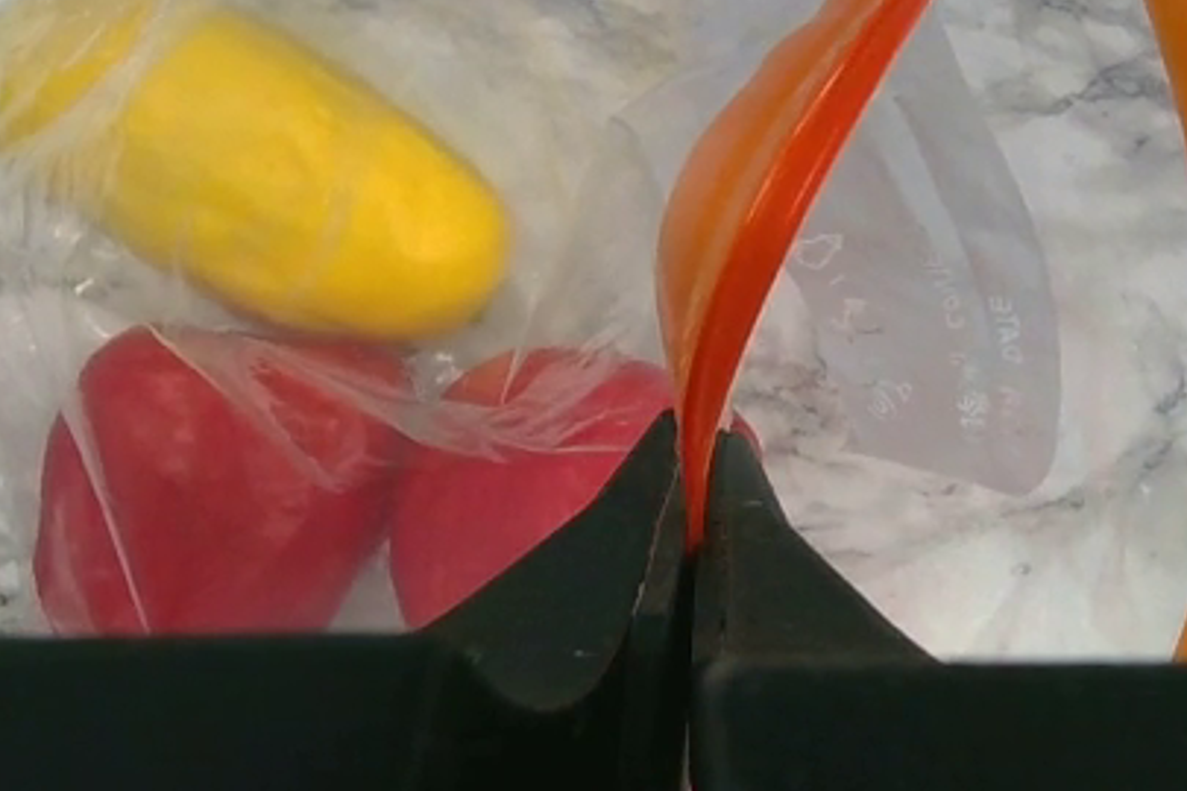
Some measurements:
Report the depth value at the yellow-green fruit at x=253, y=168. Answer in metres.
~0.240 metres

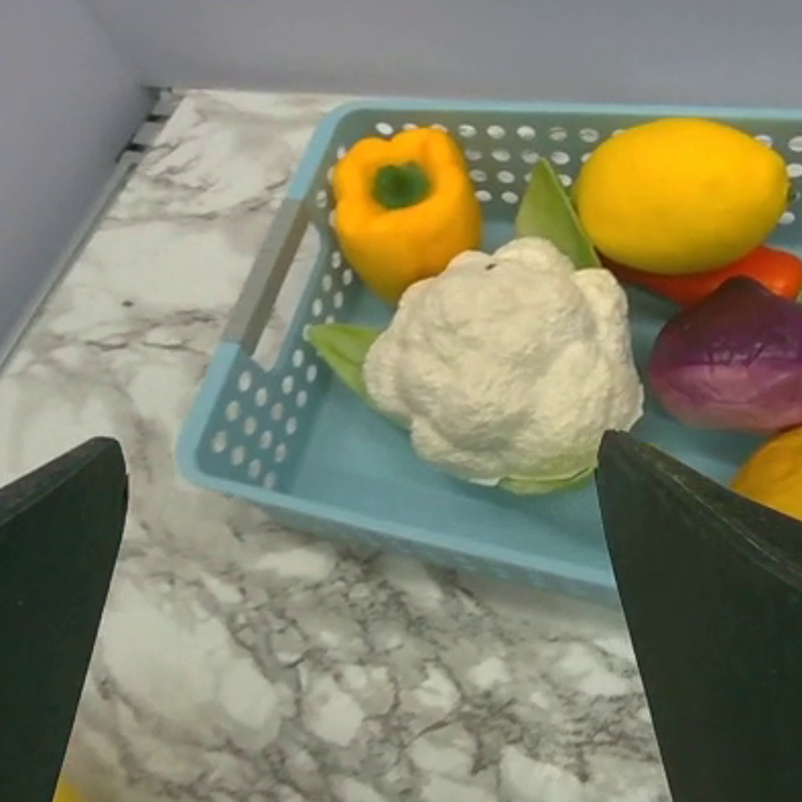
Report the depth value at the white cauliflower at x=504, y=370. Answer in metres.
~0.312 metres

